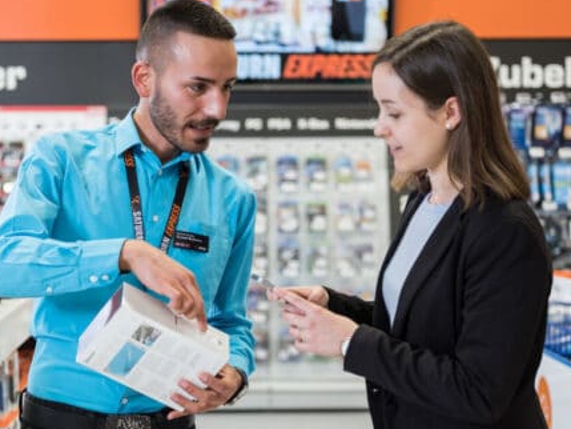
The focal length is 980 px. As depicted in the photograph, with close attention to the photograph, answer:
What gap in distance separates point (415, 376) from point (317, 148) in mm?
6461

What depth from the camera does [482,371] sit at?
1802 millimetres

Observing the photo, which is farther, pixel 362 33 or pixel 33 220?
pixel 362 33

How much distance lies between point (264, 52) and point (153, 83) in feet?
22.1

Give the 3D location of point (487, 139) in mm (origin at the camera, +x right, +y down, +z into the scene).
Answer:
(384, -142, 1917)

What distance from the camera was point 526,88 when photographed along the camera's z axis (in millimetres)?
9083

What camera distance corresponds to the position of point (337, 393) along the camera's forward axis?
7711mm

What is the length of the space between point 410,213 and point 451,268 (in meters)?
0.34

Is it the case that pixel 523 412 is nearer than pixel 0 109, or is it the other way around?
pixel 523 412

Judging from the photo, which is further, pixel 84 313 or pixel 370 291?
pixel 370 291

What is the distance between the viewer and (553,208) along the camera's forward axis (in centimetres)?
848

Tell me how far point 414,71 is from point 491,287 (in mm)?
440

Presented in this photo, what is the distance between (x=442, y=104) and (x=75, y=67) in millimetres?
7328

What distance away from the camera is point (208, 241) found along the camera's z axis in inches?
85.6

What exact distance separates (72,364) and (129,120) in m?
0.54

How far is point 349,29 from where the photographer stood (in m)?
8.74

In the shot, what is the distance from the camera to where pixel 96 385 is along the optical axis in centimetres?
204

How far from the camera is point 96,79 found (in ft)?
28.9

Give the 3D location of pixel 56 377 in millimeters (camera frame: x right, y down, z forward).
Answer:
(-487, 347, 2059)

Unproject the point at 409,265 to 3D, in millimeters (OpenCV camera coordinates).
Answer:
(255, 106, 2056)

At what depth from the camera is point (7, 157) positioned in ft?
27.4
